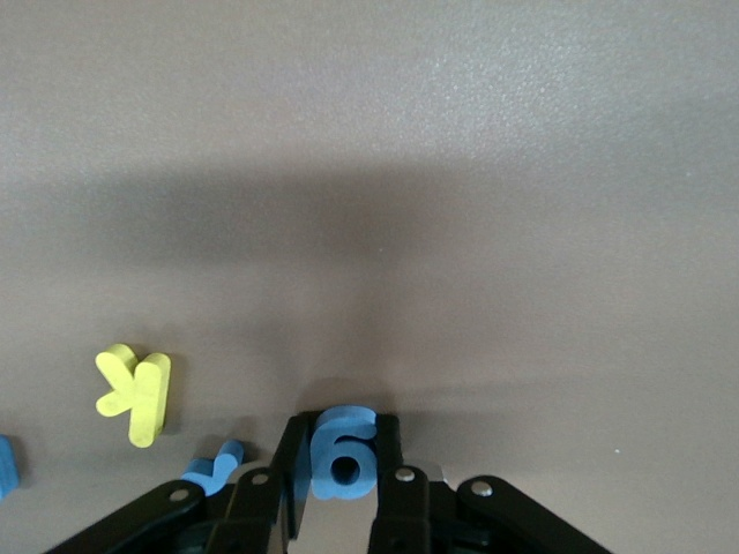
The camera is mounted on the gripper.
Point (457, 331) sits 0.14 metres from the camera.
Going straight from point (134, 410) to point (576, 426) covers 0.15 metres.
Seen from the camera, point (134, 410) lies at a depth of 0.15 metres.
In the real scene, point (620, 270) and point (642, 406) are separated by 0.05 metres, point to point.
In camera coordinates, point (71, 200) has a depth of 0.14 metres.
